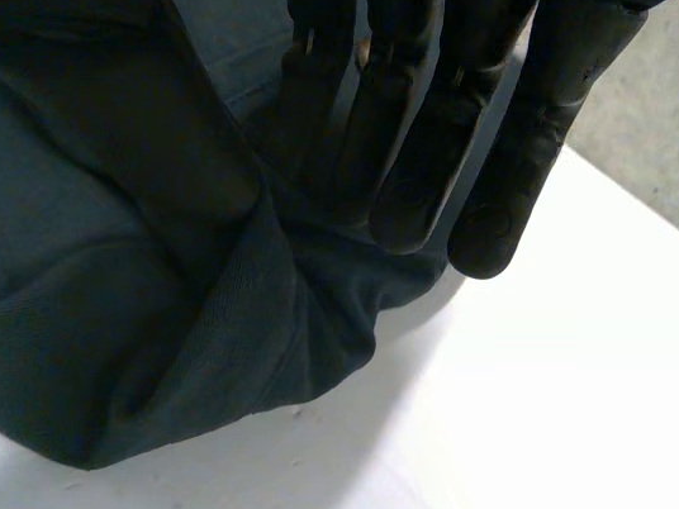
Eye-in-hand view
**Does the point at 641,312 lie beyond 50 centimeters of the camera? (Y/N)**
N

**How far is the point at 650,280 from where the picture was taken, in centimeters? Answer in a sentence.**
From the lens, the point at 650,280 is about 38.2 centimeters away.

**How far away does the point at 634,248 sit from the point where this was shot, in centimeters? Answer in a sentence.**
The point at 634,248 appears at a camera distance of 41.7 centimeters.

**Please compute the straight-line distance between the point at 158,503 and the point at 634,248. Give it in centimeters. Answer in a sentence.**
The actual distance between the point at 158,503 and the point at 634,248 is close to 42.0 centimeters.

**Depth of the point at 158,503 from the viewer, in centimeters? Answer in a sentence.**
The picture puts the point at 158,503 at a depth of 11.8 centimeters.

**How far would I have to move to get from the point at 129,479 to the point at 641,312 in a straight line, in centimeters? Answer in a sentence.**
The point at 129,479 and the point at 641,312 sit about 32.5 centimeters from each other.

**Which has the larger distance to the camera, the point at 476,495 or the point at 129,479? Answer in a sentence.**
Looking at the point at 476,495 and the point at 129,479, the one further back is the point at 476,495.

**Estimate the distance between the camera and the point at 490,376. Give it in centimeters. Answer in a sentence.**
The point at 490,376 lies at roughly 20.9 centimeters from the camera.

